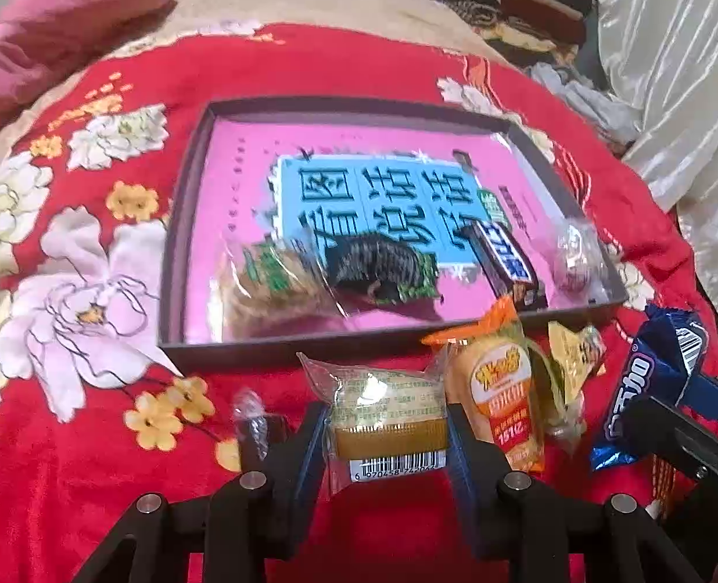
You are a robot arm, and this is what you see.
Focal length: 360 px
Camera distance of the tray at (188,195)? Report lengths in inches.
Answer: 8.4
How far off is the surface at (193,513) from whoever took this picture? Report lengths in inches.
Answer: 2.6
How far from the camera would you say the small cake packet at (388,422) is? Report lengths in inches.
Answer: 3.9
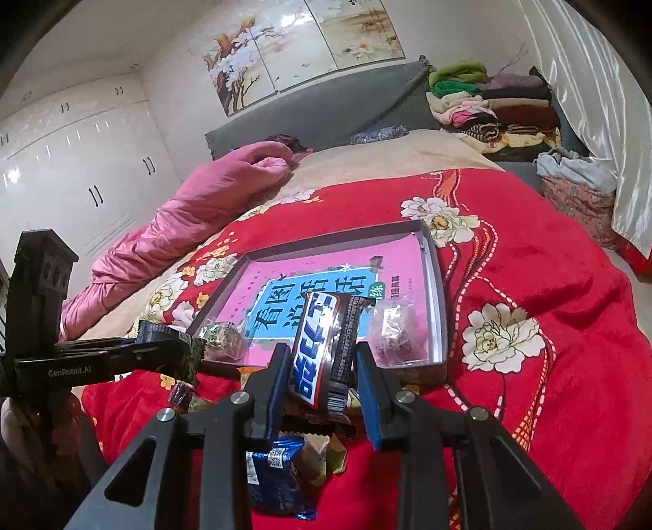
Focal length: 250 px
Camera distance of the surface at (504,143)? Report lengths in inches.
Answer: 39.8
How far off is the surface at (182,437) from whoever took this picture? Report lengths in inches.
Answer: 2.4
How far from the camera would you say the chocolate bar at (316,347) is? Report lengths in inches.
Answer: 4.3
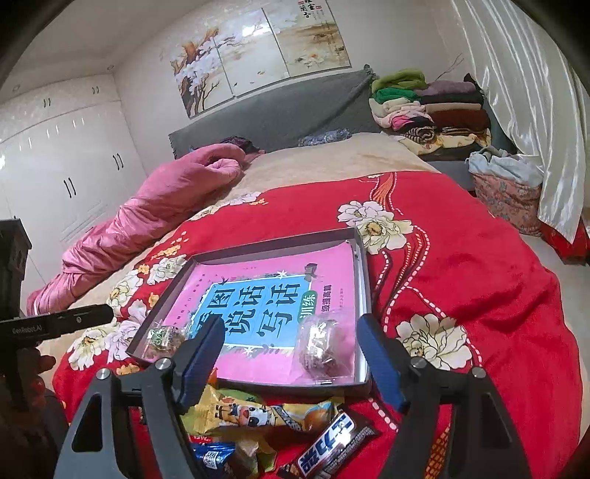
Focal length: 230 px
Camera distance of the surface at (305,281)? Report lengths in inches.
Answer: 11.6
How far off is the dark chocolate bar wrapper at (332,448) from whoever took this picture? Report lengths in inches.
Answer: 4.5
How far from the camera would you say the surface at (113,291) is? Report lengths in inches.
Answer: 16.0
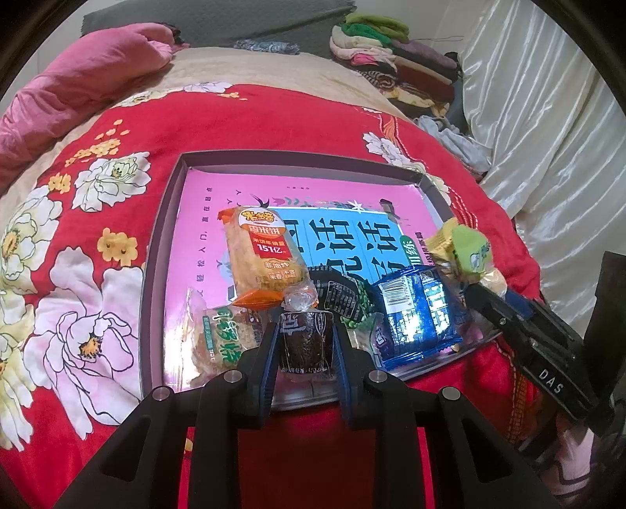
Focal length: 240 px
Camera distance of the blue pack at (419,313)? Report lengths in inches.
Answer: 5.9
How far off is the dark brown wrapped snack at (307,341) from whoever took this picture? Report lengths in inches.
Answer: 4.4
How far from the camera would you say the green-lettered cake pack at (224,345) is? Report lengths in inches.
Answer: 4.7
